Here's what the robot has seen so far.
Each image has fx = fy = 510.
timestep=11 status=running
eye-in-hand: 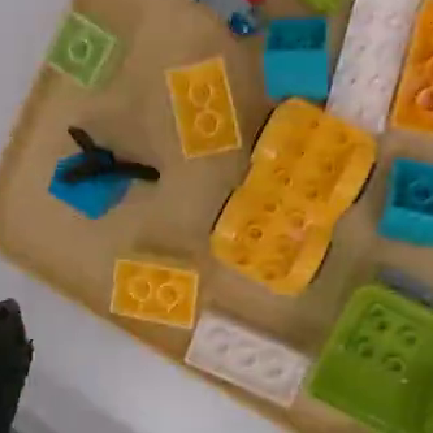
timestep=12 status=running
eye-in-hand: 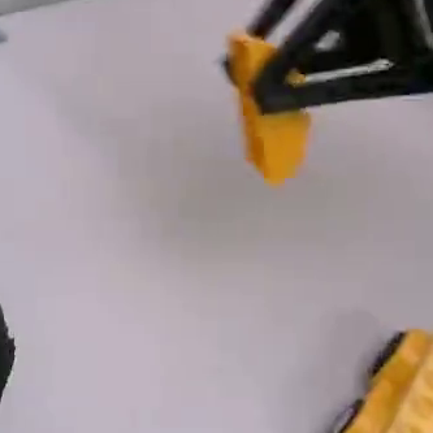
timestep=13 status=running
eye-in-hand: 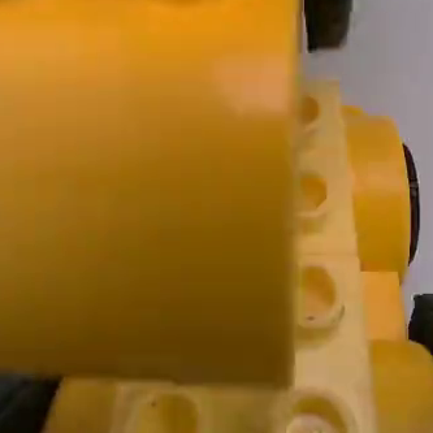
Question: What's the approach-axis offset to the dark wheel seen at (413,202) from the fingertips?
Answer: 10 millimetres

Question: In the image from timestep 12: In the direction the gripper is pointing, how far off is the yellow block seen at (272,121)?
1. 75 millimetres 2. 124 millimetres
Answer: 2

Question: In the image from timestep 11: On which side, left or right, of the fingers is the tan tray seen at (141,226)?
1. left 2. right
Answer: 1

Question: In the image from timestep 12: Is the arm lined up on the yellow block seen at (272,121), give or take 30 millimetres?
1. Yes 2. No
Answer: 1

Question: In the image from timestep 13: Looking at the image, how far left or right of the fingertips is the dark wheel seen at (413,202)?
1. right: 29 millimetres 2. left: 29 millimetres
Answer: 1

